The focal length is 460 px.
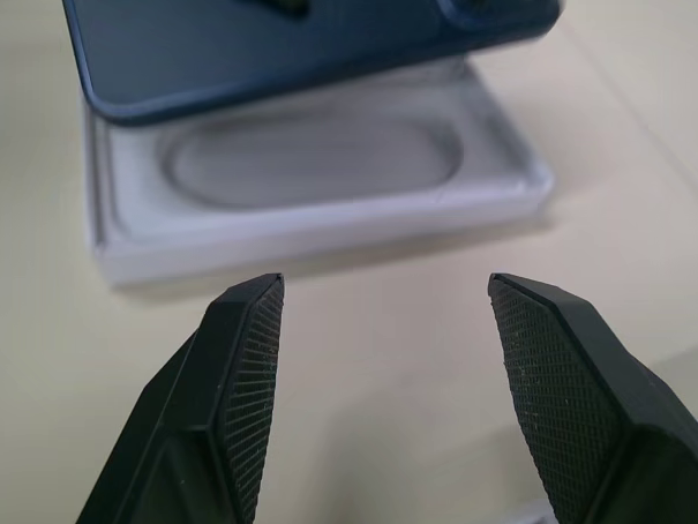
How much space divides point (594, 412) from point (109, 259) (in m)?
0.15

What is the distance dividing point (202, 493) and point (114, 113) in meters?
0.11

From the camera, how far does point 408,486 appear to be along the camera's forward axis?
12.5cm

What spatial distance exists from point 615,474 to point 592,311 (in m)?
0.03

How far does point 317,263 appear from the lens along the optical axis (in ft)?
0.56

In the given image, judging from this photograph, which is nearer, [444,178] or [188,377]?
[188,377]

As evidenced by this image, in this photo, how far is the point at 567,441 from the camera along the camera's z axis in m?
0.07

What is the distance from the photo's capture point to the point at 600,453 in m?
0.06

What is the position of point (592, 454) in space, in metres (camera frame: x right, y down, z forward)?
(0.034, 0.026, 0.062)

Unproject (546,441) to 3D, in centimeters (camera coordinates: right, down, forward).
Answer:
(3.3, 3.0, 7.6)

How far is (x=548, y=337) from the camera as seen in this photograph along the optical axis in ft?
0.24

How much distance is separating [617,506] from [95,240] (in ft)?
0.53

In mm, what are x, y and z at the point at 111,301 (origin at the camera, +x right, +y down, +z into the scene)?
(-85, 14, 161)

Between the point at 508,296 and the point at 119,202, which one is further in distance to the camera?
the point at 119,202

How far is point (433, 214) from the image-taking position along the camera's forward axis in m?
0.18

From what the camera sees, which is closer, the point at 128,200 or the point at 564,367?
the point at 564,367

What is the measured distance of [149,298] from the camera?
6.48 inches

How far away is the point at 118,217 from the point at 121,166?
25mm

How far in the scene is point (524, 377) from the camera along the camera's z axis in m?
0.09

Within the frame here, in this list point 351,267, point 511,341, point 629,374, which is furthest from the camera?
point 351,267

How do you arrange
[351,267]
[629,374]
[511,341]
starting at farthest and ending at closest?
[351,267] → [511,341] → [629,374]

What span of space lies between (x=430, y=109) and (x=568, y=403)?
6.95 inches

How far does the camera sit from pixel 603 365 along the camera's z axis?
2.52 inches
